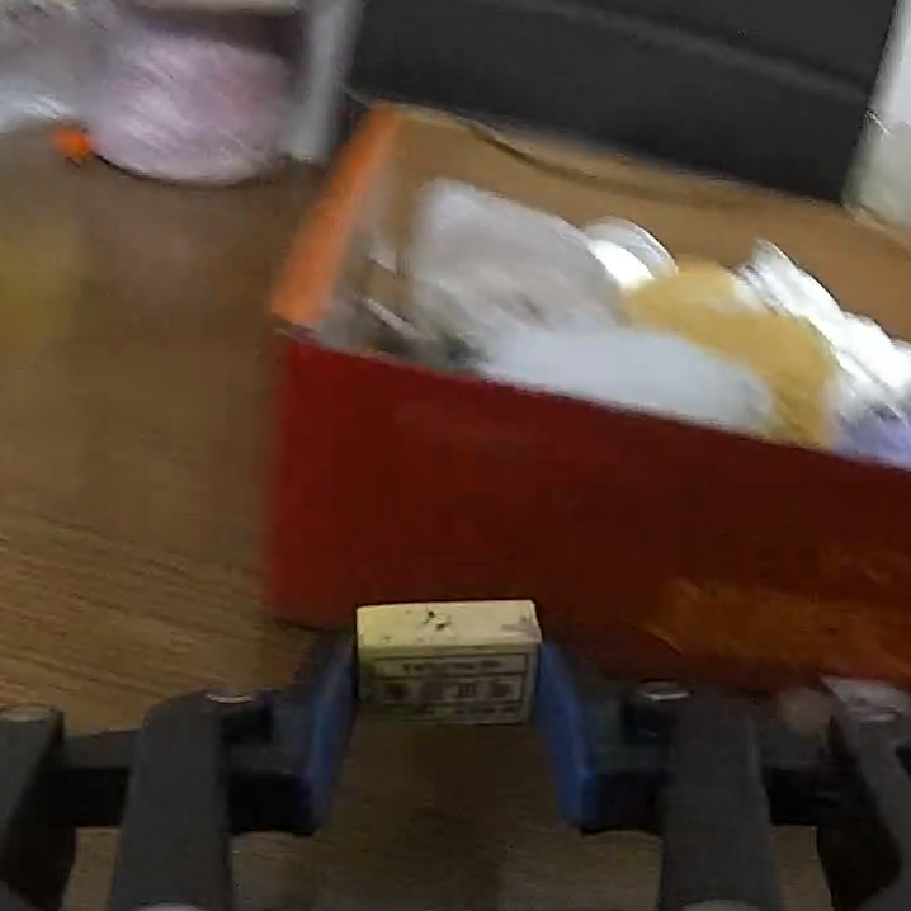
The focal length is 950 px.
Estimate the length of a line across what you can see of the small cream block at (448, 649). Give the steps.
Physical span ≈ 1.9 cm
Edge pixels: (448, 603), (448, 723)
Span in the image = 723 - 603 = 120 px
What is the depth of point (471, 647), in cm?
13.5
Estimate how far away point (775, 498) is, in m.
0.183
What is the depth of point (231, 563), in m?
0.225
